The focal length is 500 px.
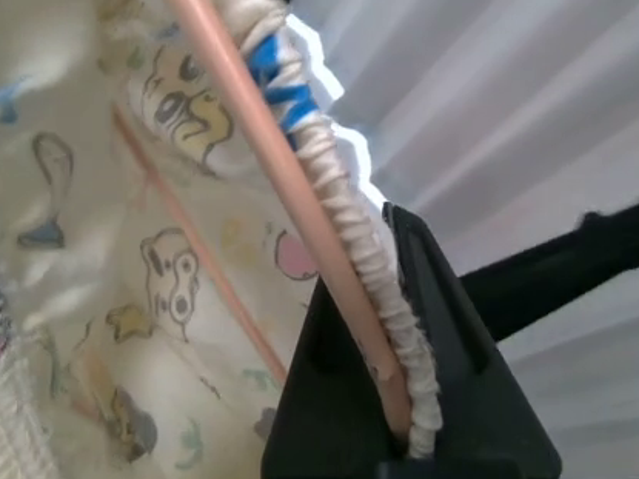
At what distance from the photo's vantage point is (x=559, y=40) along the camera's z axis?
868mm

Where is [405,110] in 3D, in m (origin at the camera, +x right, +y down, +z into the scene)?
(0.218, -0.326, 1.244)

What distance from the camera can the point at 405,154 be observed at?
1276 millimetres

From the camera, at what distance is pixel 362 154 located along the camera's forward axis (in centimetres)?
140.4

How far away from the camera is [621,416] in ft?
3.23

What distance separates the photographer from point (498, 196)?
1087 mm

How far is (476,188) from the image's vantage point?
3.674 feet

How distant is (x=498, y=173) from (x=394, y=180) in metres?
0.32

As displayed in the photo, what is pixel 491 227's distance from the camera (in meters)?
1.12

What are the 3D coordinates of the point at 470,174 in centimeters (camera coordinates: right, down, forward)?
(34.3, -14.7, 111.5)

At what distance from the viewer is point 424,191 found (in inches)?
49.19

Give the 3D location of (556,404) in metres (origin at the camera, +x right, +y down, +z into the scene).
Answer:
(0.543, 0.377, 1.116)

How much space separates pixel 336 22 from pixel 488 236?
722 mm

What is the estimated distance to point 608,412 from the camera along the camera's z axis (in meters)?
1.01

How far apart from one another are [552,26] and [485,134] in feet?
0.83

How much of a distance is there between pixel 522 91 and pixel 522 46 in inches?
3.29
